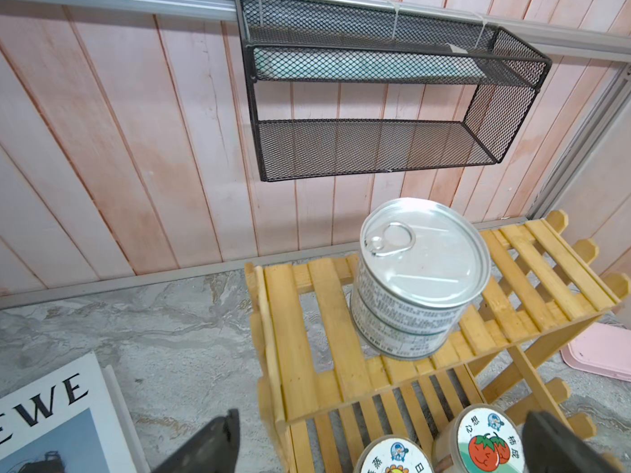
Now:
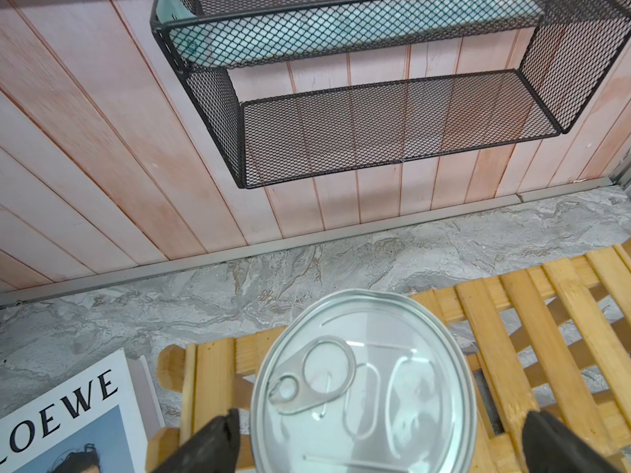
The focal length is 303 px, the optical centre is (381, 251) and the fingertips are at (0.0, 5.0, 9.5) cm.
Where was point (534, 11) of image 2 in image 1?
[476, 74]
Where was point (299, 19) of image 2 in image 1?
[335, 56]
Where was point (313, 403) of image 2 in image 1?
[395, 246]
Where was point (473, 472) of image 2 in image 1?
[477, 338]
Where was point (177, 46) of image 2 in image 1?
[256, 59]
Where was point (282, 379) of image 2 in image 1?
[372, 239]
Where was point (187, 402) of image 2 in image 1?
[264, 304]
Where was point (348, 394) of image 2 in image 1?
[414, 245]
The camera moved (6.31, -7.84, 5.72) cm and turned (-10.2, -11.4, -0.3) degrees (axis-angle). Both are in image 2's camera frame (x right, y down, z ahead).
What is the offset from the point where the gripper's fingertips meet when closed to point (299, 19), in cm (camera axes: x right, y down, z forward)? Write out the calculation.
In image 1: (335, 56)
Lens distortion: small
With the camera's turn undone = (335, 56) rotated by (10.2, 11.4, 0.3) degrees = (395, -28)
Disparity in x = 395 - 299 = 96 px
Pixels from centre = 395 - 381 = 14 px
Depth = (focal length × move right - pixels from centre × move ahead) / disparity = (303 × 6.31 - 14 × 5.72) / 96 = (1911.93 - 80.08) / 96 = 1831.85 / 96 = 19.1 cm
Right of the camera ≈ -5.2 cm
Down from the camera ≈ -13.7 cm
Offset = (right, down, depth) - fingertips = (-5.2, -13.7, 19.1) - (0.0, 5.0, 9.5) = (-5.2, -18.7, 9.6) cm
Would the fingertips close on that exact spot? no
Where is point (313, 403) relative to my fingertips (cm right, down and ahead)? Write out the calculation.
In image 1: (395, 246)
Lens distortion: small
With the camera's turn undone = (395, 246) rotated by (10.2, 11.4, 0.3) degrees = (458, 190)
Disparity in y = 190 - 403 = -213 px
Pixels from centre = 190 - 251 = -61 px
Depth = (focal length × move down - pixels from centre × move ahead) / disparity = (303 × (-7.84) - (-61) × 5.72) / (-213) = (-2375.52 - (-348.92)) / (-213) = -2026.6 / (-213) = 9.5 cm
Right of the camera ≈ -2.1 cm
Down from the camera ≈ 4.5 cm
Offset = (right, down, depth) - fingertips = (-2.1, 4.5, 9.5) - (0.0, 5.0, 9.5) = (-2.1, -0.5, 0.0) cm
Would the fingertips close on that exact spot? maybe
